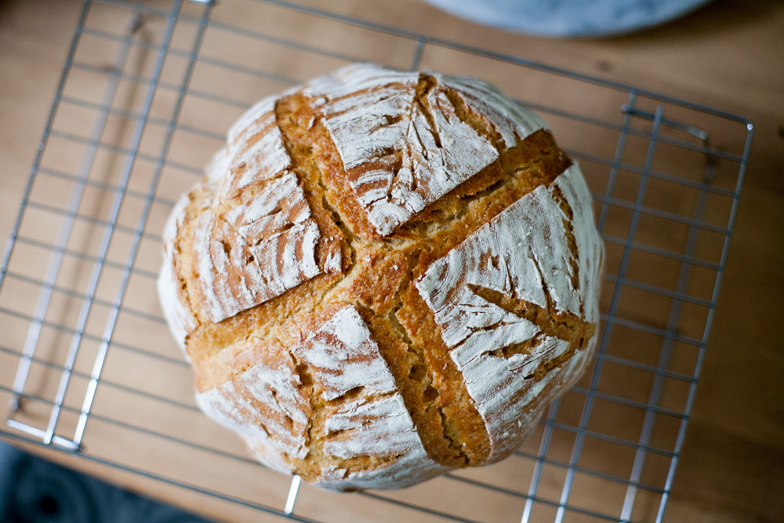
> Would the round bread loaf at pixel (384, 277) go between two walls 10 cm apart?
no
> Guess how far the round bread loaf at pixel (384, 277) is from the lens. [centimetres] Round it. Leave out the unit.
35
